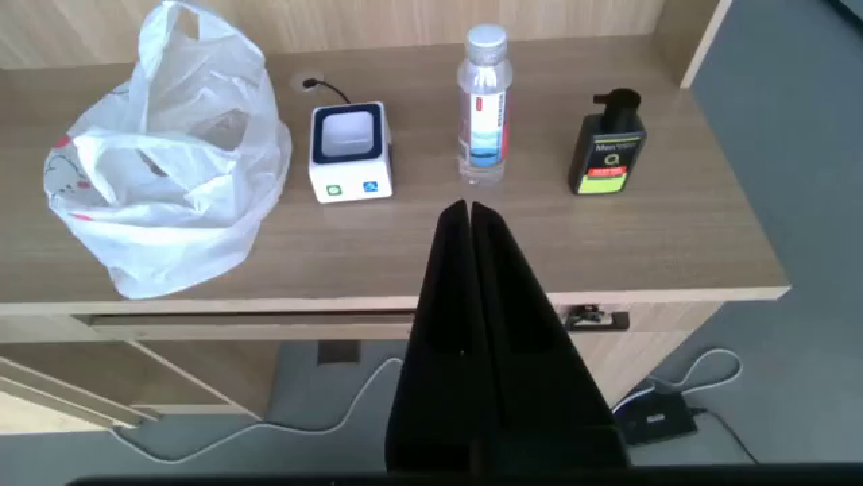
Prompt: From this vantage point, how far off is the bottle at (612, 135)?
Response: about 46.8 cm

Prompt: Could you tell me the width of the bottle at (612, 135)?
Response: about 6.8 cm

